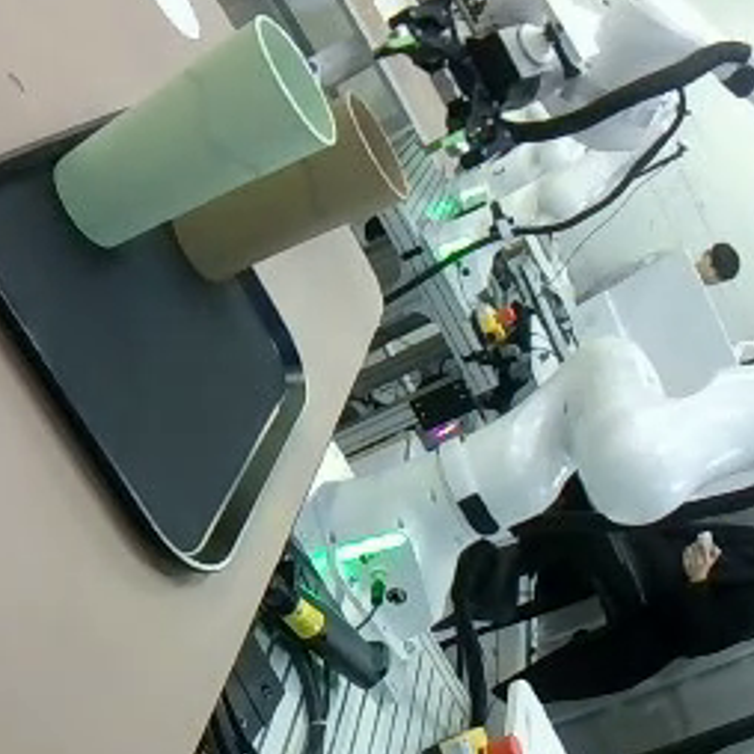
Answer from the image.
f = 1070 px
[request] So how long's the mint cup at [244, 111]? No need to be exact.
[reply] 171 mm.
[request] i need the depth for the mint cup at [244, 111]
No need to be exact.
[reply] 555 mm.
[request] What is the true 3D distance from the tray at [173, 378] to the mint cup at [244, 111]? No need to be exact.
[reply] 185 mm.
